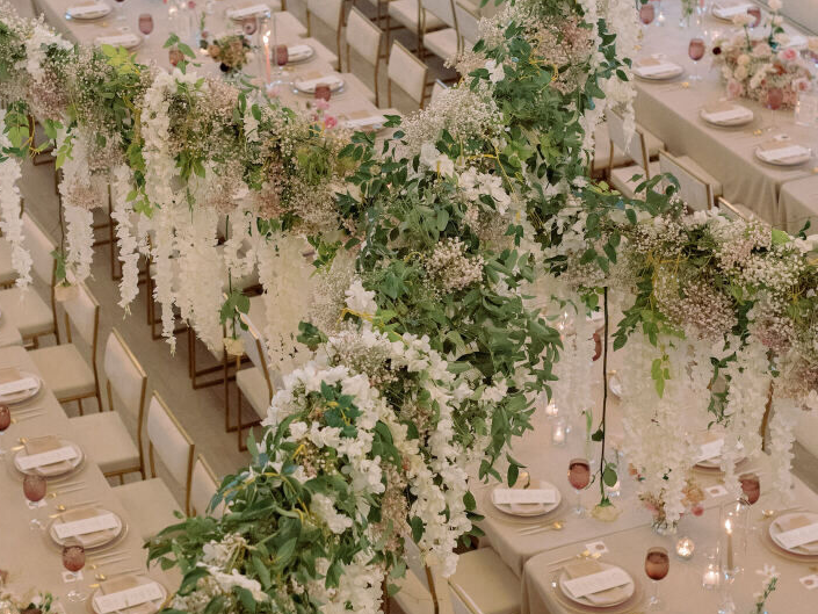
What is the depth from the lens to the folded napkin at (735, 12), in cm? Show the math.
Edge pixels: (712, 14), (754, 11)
Real size parallel to the image plane: about 25.4 cm
Size in pixels = sqrt((754 - 712)^2 + (14 - 11)^2) = 42 px
Focal length: about 1710 px
Distance from the camera = focal length * real size / size in pixels = 1710 * 25.4 / 42 = 1034.1 cm
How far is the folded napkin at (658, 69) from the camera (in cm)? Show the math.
Edge pixels: (634, 69), (683, 71)
Real size parallel to the image plane: about 27.7 cm
Size in pixels = sqrt((683 - 634)^2 + (71 - 69)^2) = 49 px
Distance from the camera = focal length * real size / size in pixels = 1710 * 27.7 / 49 = 966.7 cm
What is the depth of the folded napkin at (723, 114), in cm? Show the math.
Edge pixels: (700, 116), (753, 115)
Real size parallel to the image plane: about 28.5 cm
Size in pixels = sqrt((753 - 700)^2 + (116 - 115)^2) = 53 px
Distance from the camera = focal length * real size / size in pixels = 1710 * 28.5 / 53 = 919.5 cm
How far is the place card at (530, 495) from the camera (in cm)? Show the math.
Edge pixels: (492, 493), (560, 496)
Real size parallel to the image plane: about 27.2 cm
Size in pixels = sqrt((560 - 492)^2 + (496 - 493)^2) = 68 px
Distance from the camera = focal length * real size / size in pixels = 1710 * 27.2 / 68 = 684.0 cm
